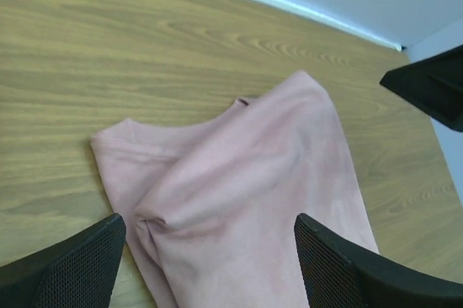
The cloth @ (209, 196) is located nine centimetres from the end effector's fingertips.
